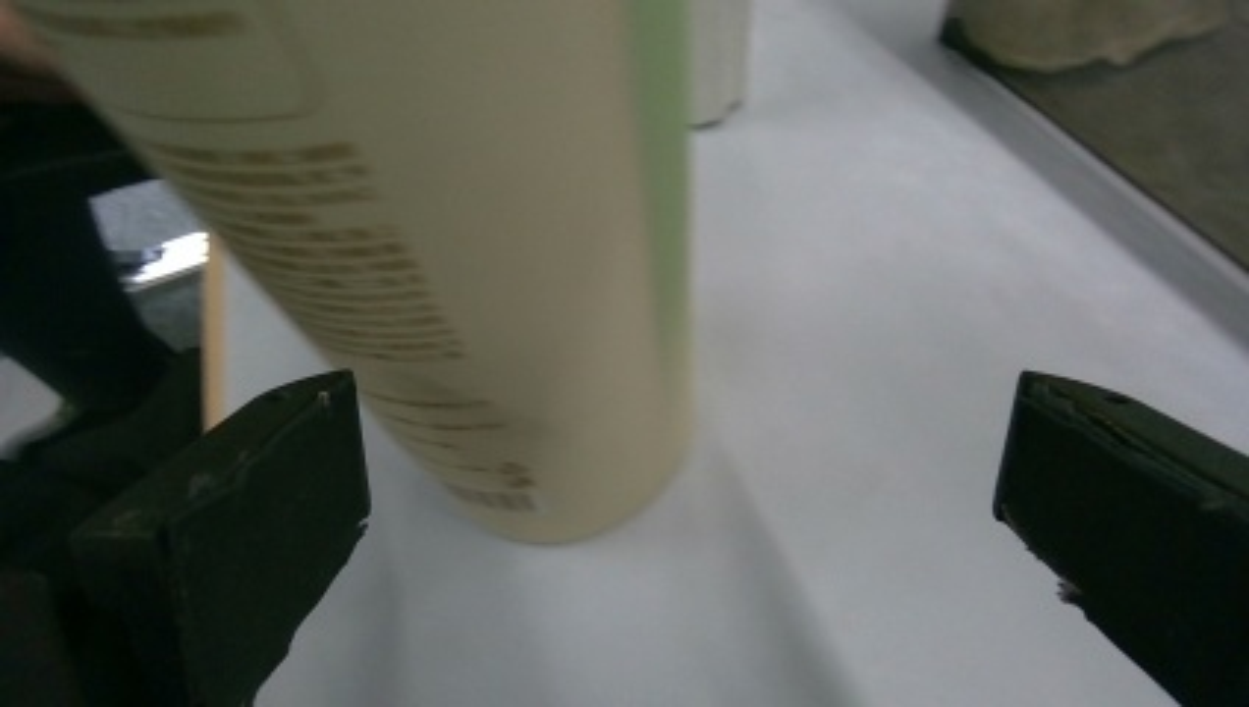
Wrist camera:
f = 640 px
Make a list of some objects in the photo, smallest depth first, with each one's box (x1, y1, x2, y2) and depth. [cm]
cream cylindrical bottle: [18, 0, 689, 542], 8.1 cm
white container: [689, 0, 751, 127], 22.9 cm

